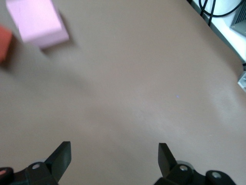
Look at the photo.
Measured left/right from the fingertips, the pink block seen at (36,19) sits 5.0 inches to the left.
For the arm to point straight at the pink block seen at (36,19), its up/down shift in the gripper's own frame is 6.8 inches up.
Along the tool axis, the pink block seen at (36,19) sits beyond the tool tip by 3.3 inches.
